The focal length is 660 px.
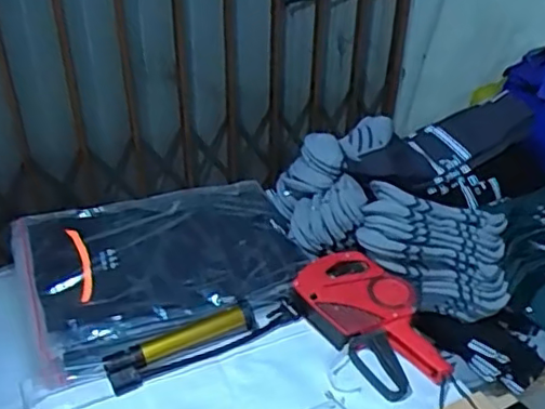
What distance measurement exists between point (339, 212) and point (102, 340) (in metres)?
0.366

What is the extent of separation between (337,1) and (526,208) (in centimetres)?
121.0

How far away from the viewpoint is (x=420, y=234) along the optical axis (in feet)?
2.879

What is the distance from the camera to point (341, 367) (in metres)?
0.817

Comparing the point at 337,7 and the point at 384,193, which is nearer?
the point at 384,193

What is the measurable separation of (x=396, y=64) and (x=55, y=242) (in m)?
1.568

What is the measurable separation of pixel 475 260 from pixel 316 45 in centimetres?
139.8

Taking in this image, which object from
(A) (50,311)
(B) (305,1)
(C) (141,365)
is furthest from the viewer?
(B) (305,1)

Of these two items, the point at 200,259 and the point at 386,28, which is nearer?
the point at 200,259

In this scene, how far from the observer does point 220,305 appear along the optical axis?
2.833 ft

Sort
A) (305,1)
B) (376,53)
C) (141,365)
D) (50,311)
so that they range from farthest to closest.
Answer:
(376,53) → (305,1) → (50,311) → (141,365)

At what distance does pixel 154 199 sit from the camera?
106.3 cm

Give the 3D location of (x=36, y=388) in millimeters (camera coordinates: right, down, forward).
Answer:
(-280, 219, 789)

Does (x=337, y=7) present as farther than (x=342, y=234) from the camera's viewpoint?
Yes

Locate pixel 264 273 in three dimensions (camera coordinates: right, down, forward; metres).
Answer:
(-0.011, 0.093, 0.899)

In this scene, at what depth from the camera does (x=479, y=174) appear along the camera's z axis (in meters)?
1.182

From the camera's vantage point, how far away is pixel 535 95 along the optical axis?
1.305 metres

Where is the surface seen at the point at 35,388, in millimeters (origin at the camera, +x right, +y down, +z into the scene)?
(-283, 220, 792)

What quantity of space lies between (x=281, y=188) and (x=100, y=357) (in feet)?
1.218

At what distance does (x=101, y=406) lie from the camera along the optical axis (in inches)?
29.87

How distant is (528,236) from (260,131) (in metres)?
1.386

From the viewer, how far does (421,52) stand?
2070mm

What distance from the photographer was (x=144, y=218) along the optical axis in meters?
0.996
